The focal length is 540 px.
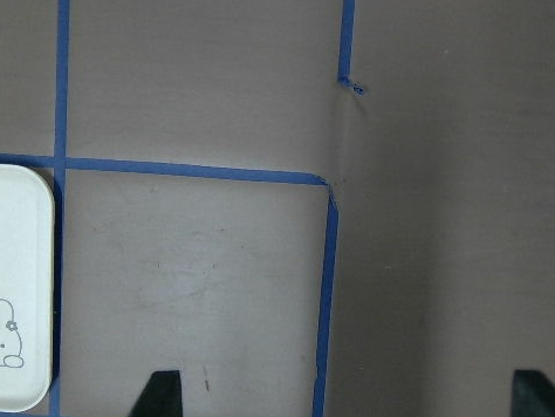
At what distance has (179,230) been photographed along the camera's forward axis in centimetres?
48.5

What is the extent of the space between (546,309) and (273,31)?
0.344m

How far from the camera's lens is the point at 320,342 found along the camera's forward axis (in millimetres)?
493

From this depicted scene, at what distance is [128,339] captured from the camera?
1.649 feet

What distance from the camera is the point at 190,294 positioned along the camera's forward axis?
1.619 feet

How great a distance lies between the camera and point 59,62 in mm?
470

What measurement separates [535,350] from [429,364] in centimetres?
9.7

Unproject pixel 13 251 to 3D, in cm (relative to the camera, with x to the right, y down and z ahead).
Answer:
(-23.2, 3.7, 49.4)

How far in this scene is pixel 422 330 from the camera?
486 millimetres

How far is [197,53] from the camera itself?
0.462 metres

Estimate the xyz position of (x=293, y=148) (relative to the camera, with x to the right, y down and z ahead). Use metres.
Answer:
(0.014, -0.052, 0.469)

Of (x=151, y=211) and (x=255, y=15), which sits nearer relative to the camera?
(x=255, y=15)

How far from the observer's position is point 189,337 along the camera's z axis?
49.9cm

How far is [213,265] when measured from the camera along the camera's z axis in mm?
488

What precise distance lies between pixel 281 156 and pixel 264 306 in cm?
13.5

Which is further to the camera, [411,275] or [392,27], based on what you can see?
[411,275]

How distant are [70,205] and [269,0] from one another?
0.247 m

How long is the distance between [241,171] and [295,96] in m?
0.080

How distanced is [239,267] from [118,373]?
0.484 ft

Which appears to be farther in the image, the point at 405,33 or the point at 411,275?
the point at 411,275

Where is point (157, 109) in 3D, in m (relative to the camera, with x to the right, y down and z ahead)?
(-0.103, -0.085, 0.471)
